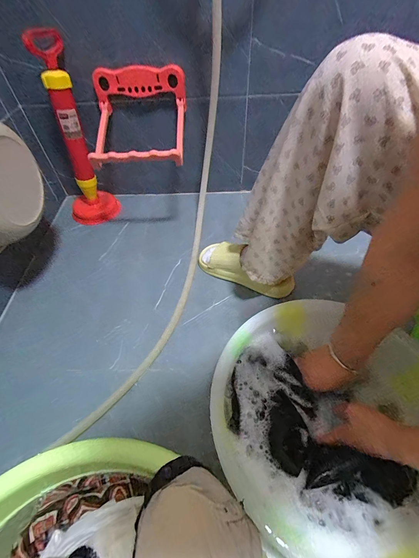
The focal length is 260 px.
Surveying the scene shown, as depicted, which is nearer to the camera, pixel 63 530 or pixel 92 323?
pixel 63 530

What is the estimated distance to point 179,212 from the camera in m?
0.843

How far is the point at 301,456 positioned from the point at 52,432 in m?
0.433

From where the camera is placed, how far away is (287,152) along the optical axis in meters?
0.382

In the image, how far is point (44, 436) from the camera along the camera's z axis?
478mm

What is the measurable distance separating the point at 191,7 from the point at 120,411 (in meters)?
0.896

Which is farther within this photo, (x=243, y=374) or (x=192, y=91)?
(x=192, y=91)

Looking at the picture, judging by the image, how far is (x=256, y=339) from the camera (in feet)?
1.537

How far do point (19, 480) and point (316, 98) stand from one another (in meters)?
0.574

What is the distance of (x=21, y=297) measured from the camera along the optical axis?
0.649 meters

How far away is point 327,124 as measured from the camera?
1.081ft

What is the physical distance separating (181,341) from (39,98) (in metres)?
0.746

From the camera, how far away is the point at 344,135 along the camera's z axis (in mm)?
318

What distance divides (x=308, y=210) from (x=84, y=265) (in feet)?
1.901

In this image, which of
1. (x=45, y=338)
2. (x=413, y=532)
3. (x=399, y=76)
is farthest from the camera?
(x=45, y=338)

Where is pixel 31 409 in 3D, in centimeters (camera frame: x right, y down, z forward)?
(-34.2, 25.0, 50.2)

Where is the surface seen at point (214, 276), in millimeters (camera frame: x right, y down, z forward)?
(12, -5, 665)

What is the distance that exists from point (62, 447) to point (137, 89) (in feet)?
2.507

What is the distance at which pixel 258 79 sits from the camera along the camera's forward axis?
655 millimetres

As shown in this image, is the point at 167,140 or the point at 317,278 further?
the point at 167,140

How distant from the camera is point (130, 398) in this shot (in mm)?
495

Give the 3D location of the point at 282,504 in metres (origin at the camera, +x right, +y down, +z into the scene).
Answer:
(0.088, 0.273, 0.317)

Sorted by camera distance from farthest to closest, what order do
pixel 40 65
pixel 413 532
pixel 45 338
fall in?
pixel 40 65 > pixel 45 338 > pixel 413 532
